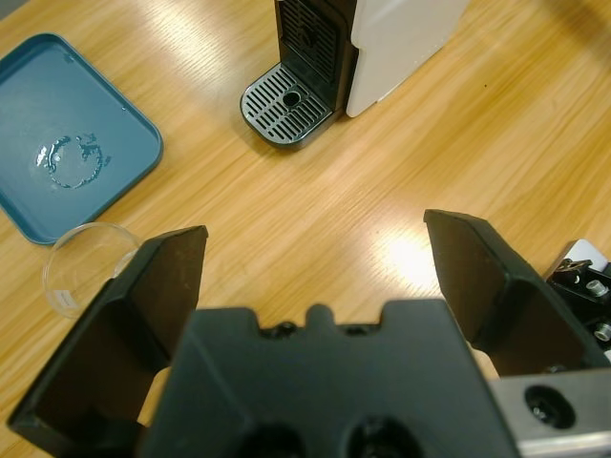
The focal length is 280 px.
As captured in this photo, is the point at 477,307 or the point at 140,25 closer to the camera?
the point at 477,307

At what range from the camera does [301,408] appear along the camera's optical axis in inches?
1.66

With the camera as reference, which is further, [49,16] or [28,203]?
[49,16]

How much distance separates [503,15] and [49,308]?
2.121 ft

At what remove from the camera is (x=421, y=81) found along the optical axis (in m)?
0.35

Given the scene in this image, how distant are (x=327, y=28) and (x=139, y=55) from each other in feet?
0.82

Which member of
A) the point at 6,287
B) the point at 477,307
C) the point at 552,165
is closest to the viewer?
the point at 477,307

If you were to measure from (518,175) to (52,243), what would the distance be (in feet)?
1.66

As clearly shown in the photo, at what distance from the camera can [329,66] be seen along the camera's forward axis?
255 mm

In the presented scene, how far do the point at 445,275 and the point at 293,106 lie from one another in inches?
10.39

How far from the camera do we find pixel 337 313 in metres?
0.29

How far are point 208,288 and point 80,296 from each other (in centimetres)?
12.4

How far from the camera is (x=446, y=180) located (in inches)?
12.67

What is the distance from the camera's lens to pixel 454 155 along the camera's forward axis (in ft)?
1.08

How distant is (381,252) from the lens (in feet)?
0.99

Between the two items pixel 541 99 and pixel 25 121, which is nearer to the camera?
pixel 25 121

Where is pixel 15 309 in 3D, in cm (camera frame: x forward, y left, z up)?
(27.2, 29.3, -6.2)

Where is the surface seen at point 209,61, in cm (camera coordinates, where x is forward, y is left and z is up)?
(33.6, 12.2, 22.1)

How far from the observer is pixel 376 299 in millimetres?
293

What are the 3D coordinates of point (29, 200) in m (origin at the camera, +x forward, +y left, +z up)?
(0.291, 0.297, 0.049)

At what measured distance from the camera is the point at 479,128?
0.34 m

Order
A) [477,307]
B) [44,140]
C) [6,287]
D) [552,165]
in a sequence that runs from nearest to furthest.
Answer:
[477,307] → [6,287] → [44,140] → [552,165]

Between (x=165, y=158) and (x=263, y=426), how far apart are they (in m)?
0.33
